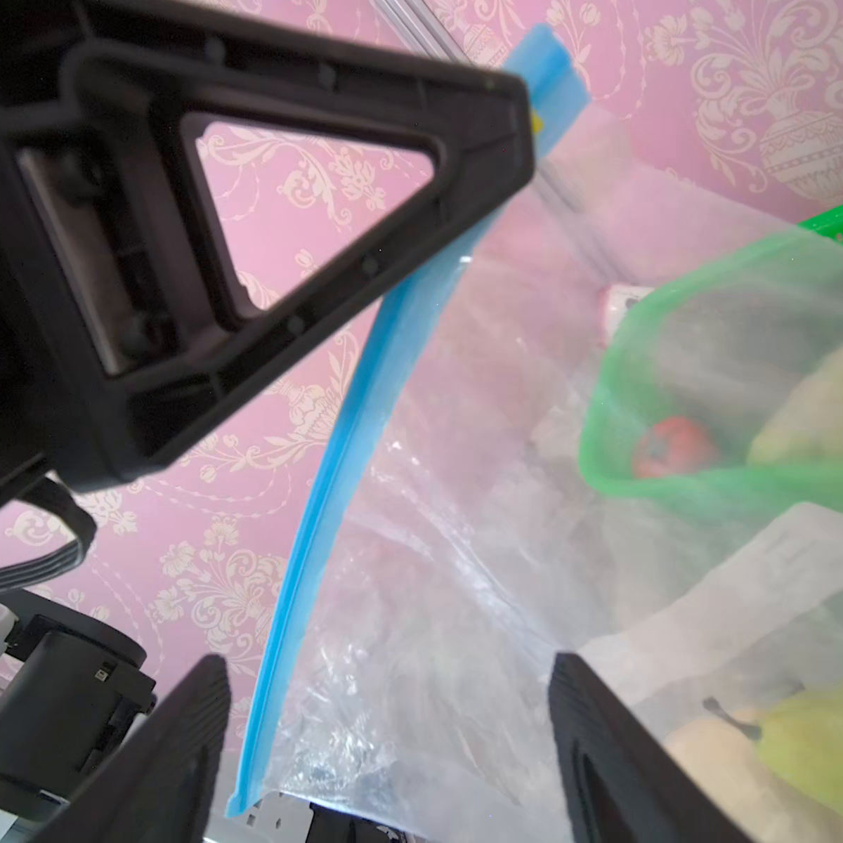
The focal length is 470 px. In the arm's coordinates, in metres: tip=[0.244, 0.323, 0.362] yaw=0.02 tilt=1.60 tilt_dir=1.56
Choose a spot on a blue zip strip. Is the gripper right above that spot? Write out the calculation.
Blue zip strip: at (540, 60)
Going straight down, the gripper lands at: (387, 683)
Error right in the image ≈ 0.093 m
Error up in the image ≈ 0.029 m
Image right, in the arm's axes = (cos(yaw), sin(yaw)) = (cos(0.02), sin(0.02)) = (1.000, 0.020)
Image up, in the arm's axes = (-sin(yaw), cos(yaw)) = (-0.020, 1.000)
Move = error right × image right + error up × image up = 0.093 × (1.000, 0.020) + 0.029 × (-0.020, 1.000) = (0.092, 0.031) m
Target = tip + move = (0.244, 0.323) + (0.092, 0.031) = (0.336, 0.354) m
Length of the move = √(0.092² + 0.031²) = 0.097 m
Lined up (within 0.02 m)? 0.097 ≥ 0.02, so no
